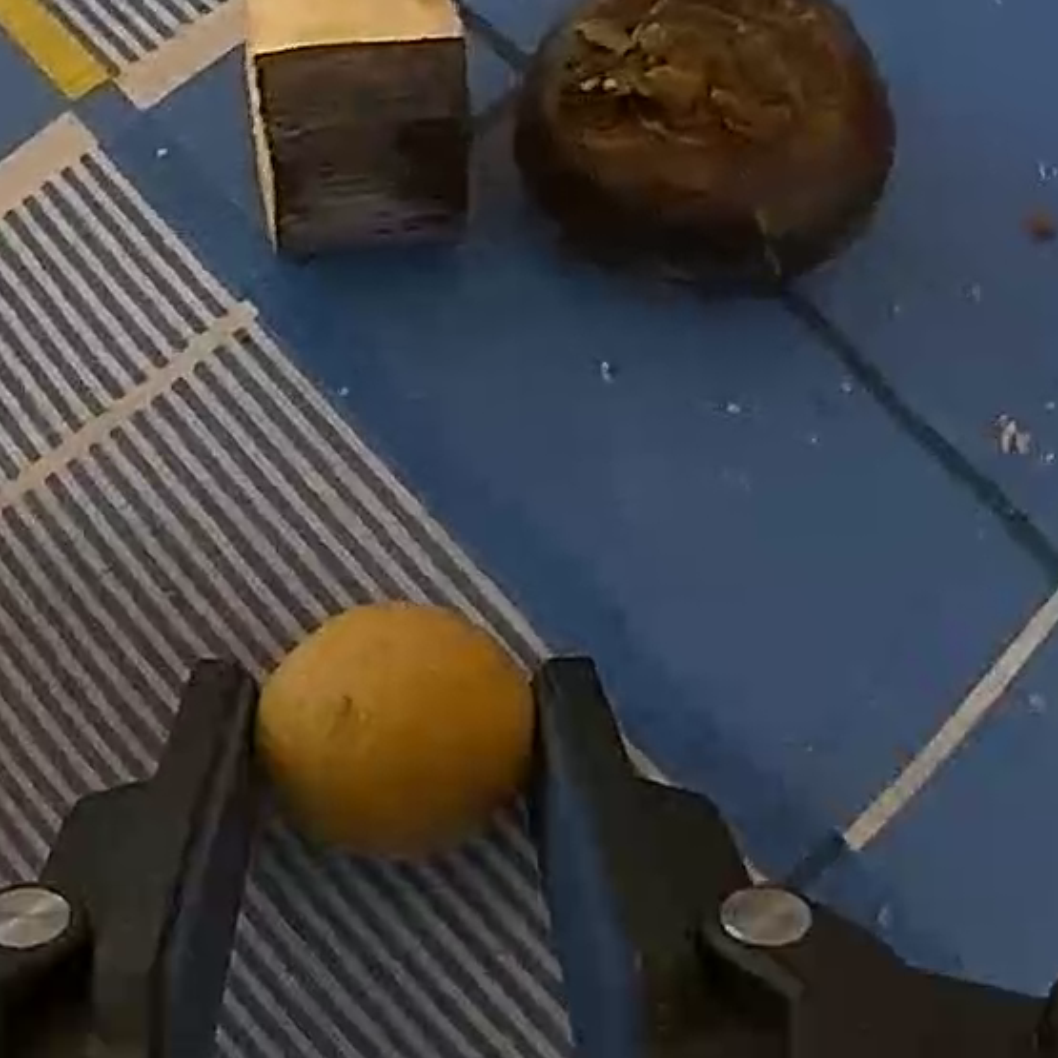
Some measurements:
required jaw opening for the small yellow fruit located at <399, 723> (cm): 2.6
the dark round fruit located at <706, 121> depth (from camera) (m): 0.125
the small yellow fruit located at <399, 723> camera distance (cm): 10.3
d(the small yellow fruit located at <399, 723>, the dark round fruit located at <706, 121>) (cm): 7.2
